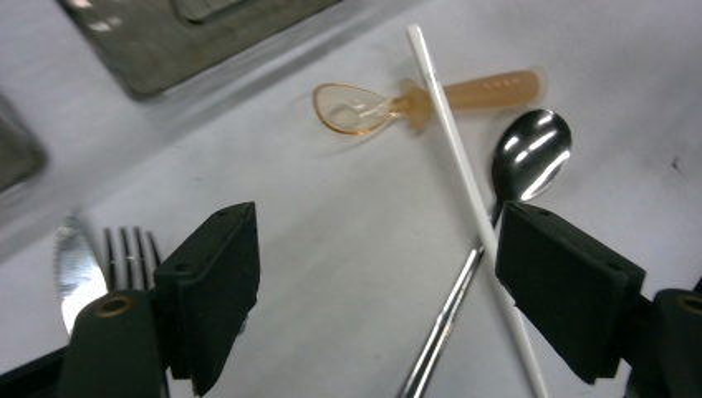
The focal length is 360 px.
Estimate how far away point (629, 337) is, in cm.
6.7
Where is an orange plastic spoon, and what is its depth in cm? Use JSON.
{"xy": [365, 106], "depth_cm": 19.0}
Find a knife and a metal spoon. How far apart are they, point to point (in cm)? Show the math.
Knife: pixel (73, 277), depth ≈ 13.9 cm
Metal spoon: pixel (528, 156), depth ≈ 17.8 cm
Difference in the image plane ≈ 20.4 cm
Depth difference = 17.8 - 13.9 = 3.9 cm
Total distance = √(difference in the image plane² + depth difference²) = √(20.4² + 3.9²) = 20.8 cm
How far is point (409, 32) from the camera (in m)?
0.21
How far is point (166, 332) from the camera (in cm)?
6.7
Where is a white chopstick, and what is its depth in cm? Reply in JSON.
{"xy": [464, 174], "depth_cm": 18.7}
